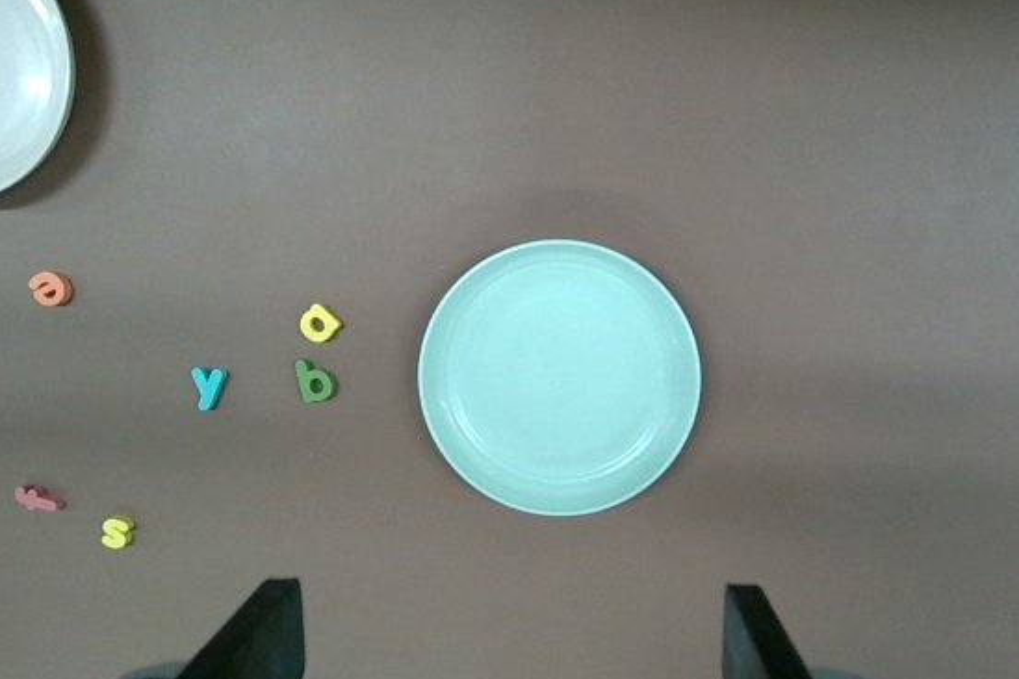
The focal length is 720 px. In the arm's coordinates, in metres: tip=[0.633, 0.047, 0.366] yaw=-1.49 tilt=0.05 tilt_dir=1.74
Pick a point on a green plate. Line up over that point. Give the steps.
Green plate: at (559, 377)
Where the gripper would land: (573, 360)
Error right in the picture ~ -0.010 m
Error up in the picture ~ -0.012 m
Picture right, in the arm's axes = (cos(yaw), sin(yaw)) = (cos(-1.49), sin(-1.49)) = (0.081, -0.997)
Picture up, in the arm's axes = (-sin(yaw), cos(yaw)) = (0.997, 0.081)
Move = error right * picture right + error up * picture up = -0.010 * (0.081, -0.997) + (-0.012) * (0.997, 0.081) = (-0.013, 0.009) m
Target = tip + move = (0.633, 0.047) + (-0.013, 0.009) = (0.620, 0.056) m
Distance to move = sqrt((-0.013)**2 + 0.009**2) = 0.016 m
Lined up before moving (within 0.02 m)? 0.016 < 0.02, so yes
